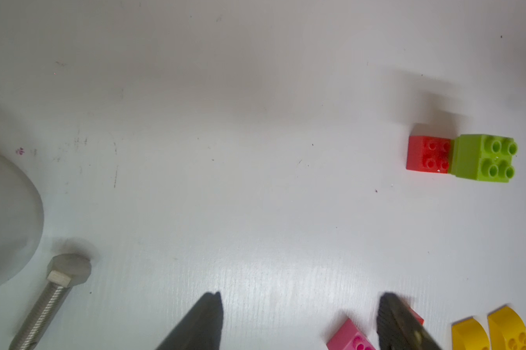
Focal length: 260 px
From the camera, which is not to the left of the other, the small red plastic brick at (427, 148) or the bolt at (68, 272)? the small red plastic brick
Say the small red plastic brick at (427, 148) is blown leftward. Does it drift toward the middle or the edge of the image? the middle
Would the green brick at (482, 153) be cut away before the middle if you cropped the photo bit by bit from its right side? yes
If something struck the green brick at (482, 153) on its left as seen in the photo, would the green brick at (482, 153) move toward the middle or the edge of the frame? the edge
